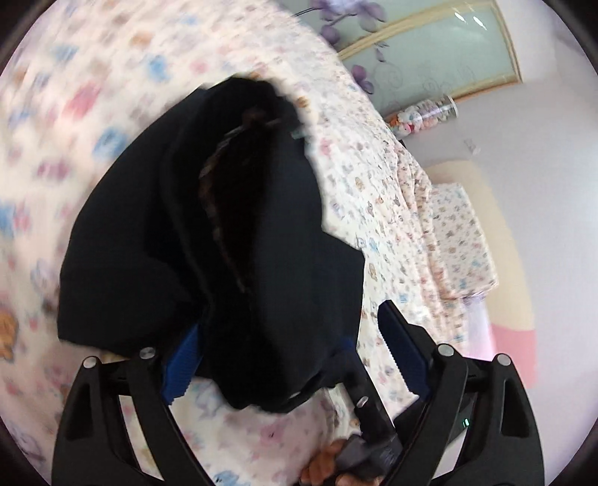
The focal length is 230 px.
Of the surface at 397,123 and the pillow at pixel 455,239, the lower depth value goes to the pillow at pixel 455,239.
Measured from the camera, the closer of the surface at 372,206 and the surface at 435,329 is the surface at 372,206.
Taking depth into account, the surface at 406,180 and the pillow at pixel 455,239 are 39.3 cm apart.
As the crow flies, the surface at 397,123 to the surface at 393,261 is 177.2 cm.
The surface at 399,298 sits 52.8 cm from the camera.
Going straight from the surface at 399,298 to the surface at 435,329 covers 29.4 cm.
